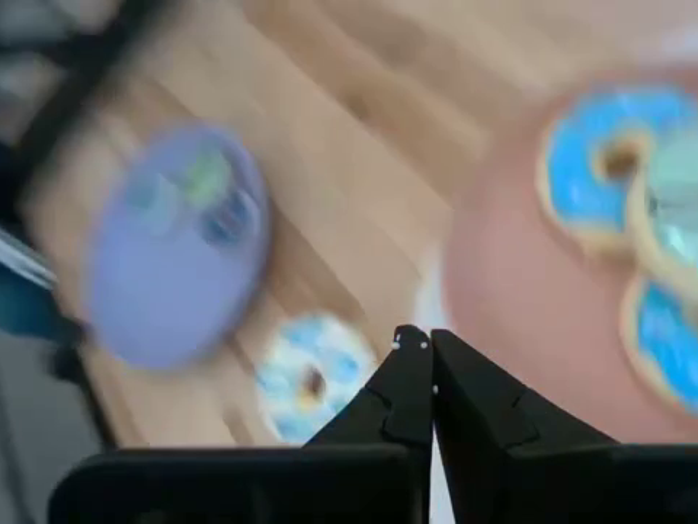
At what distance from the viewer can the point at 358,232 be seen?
0.32 meters

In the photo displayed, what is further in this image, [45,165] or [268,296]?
[45,165]

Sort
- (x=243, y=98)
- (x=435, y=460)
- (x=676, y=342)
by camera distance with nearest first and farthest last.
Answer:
(x=676, y=342) → (x=435, y=460) → (x=243, y=98)

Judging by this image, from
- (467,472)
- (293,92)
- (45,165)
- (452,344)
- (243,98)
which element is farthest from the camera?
(45,165)

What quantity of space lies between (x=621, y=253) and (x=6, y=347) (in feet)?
1.90

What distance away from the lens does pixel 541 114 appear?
0.899 ft

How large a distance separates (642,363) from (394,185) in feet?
0.60

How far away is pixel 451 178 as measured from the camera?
29.7 centimetres

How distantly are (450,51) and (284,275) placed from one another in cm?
19.5

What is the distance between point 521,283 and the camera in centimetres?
25.0

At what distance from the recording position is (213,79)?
0.45 meters

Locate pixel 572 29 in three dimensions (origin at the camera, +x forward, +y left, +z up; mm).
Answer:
(278, -136, 141)

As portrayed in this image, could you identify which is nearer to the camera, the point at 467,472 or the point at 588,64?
the point at 467,472

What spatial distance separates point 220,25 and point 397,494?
0.51 meters

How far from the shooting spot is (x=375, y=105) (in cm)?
34.2

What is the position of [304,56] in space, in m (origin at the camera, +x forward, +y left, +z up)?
(0.392, 0.036, 0.169)

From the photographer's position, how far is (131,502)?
0.04 m

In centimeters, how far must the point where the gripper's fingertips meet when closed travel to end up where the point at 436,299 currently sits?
17.6

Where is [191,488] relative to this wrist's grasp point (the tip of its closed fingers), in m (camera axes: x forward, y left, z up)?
(-0.071, 0.031, 0.002)

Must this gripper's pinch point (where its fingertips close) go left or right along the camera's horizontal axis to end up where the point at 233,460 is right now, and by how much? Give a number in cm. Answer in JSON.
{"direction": "left", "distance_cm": 2.7}

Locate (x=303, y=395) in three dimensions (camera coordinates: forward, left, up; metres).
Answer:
(0.282, 0.027, -0.079)

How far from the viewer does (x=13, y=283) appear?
537 millimetres

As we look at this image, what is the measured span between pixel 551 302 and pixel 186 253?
0.29m

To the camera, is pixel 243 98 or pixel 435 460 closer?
pixel 435 460

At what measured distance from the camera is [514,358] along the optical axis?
23.7 cm

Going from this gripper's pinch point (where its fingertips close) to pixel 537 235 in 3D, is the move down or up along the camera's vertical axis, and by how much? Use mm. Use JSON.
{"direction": "up", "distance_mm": 34}

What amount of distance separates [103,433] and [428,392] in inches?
16.49
